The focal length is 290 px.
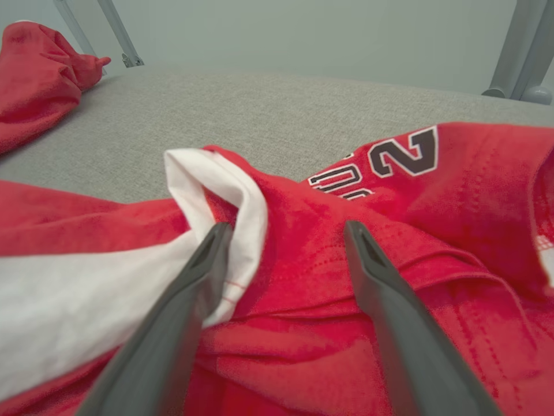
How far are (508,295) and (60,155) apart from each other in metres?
0.316

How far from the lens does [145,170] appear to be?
20.3 centimetres

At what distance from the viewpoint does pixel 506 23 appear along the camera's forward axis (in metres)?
0.380

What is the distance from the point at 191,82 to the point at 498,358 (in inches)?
13.46

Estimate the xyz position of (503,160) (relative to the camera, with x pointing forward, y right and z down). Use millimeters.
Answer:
(85, 69, -14)

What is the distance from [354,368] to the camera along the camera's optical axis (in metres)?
0.083

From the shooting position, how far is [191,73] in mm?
347

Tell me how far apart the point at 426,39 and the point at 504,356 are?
0.511 m

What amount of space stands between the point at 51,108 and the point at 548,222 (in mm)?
397

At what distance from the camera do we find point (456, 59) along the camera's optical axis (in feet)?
1.449

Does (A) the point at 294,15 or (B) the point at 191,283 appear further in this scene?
(A) the point at 294,15

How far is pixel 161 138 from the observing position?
0.231m

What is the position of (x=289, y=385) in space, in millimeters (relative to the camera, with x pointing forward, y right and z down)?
(81, 4, 51)

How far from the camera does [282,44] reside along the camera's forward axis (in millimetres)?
598

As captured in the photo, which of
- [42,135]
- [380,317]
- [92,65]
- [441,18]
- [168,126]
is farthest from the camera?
[441,18]

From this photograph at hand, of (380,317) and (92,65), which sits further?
(92,65)

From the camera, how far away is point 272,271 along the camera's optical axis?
106 mm

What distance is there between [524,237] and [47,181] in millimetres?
292

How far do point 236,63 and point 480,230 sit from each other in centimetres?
72.0

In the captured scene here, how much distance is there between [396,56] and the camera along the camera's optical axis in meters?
0.487

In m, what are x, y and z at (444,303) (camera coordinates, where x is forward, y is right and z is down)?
(0.095, 0.057, 0.032)

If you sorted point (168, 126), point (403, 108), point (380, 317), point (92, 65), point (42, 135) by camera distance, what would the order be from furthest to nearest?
1. point (92, 65)
2. point (42, 135)
3. point (168, 126)
4. point (403, 108)
5. point (380, 317)

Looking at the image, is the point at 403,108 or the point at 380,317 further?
the point at 403,108
